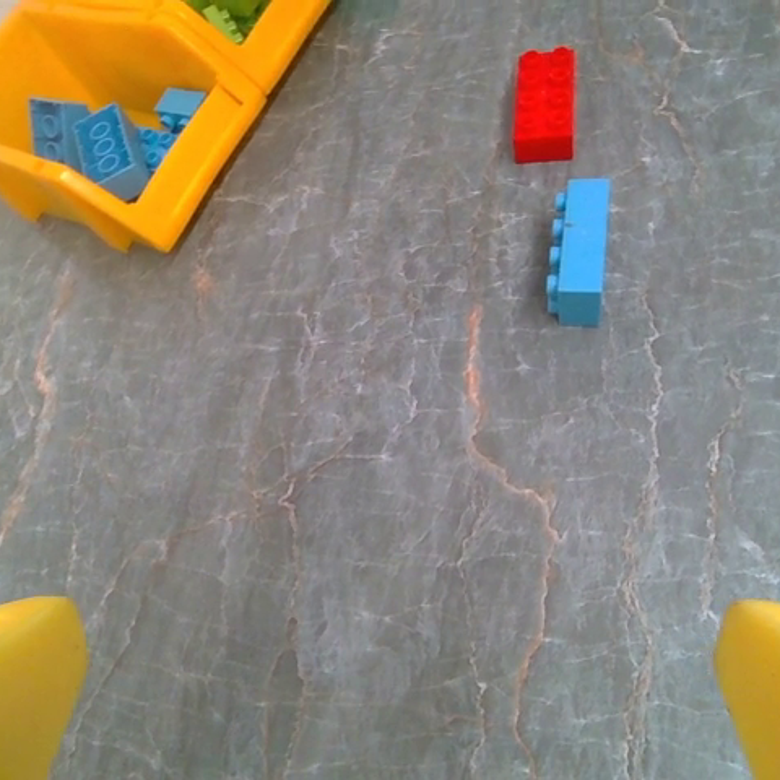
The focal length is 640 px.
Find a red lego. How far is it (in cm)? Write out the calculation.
Location: (543, 103)
Edge pixels: (516, 104), (574, 105)
Apparent span = sqrt((574 - 516)^2 + (105 - 104)^2) = 58 px
True span ≈ 3.1 cm
Distance = focal length * true span / apparent span = 640 * 3.1 / 58 = 34.2 cm
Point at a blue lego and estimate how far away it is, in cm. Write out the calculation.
Location: (579, 249)
Edge pixels: (573, 326), (581, 180)
Apparent span = sqrt((581 - 573)^2 + (326 - 180)^2) = 146 px
True span ≈ 7.0 cm
Distance = focal length * true span / apparent span = 640 * 7.0 / 146 = 30.7 cm
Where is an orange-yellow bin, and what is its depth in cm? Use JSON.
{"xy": [90, 195], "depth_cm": 34.1}
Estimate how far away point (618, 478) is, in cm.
27.6
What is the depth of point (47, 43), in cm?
43.0
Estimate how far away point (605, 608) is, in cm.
25.7
